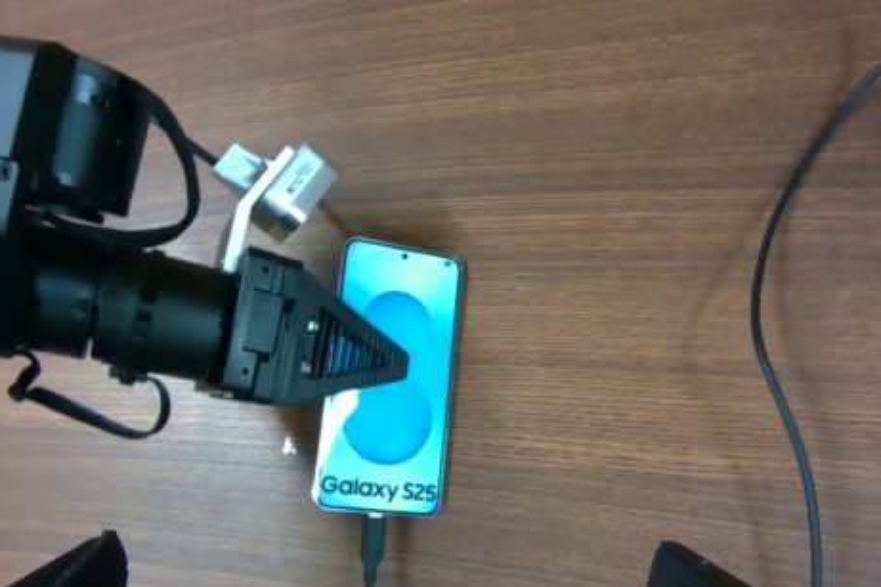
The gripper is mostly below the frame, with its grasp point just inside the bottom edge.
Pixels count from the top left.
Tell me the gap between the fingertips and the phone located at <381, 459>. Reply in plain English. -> That's about 240 mm.
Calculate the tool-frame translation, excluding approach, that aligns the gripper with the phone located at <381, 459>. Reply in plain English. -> Shift 4 mm left and 125 mm down.
